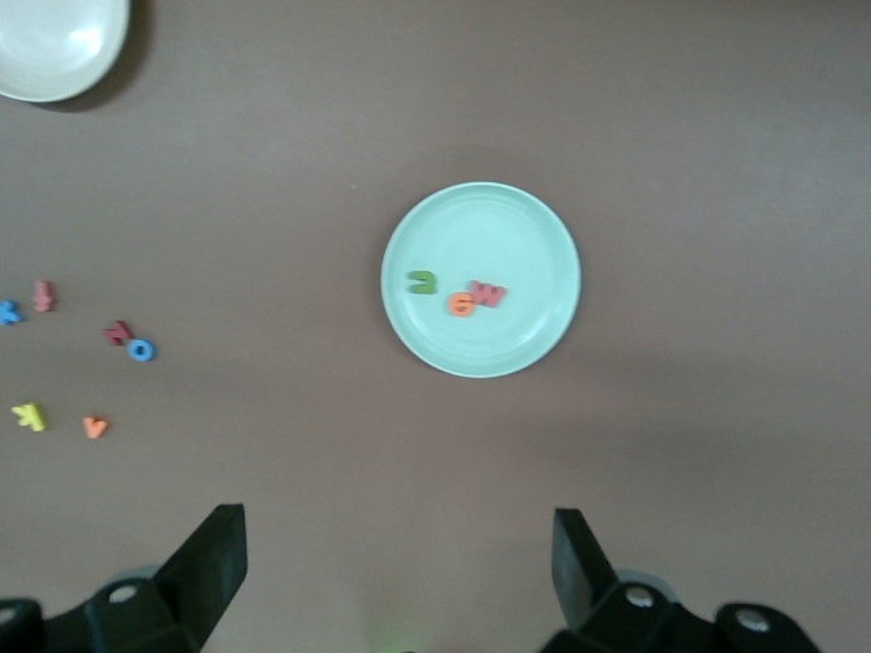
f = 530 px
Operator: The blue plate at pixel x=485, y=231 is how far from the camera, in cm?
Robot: around 54.2 centimetres
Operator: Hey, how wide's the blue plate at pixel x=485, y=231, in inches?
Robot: around 7.9 inches
